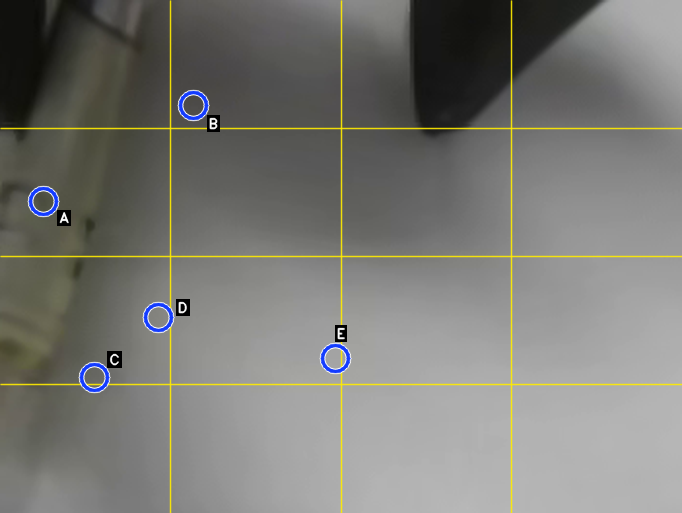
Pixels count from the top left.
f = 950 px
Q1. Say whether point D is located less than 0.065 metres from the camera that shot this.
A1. No

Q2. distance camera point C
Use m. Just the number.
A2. 0.108

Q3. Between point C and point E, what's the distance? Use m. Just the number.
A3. 0.028

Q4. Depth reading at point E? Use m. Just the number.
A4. 0.111

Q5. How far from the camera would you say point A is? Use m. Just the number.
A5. 0.110

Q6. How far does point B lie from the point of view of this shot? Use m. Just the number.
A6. 0.125

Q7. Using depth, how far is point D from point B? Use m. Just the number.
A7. 0.030

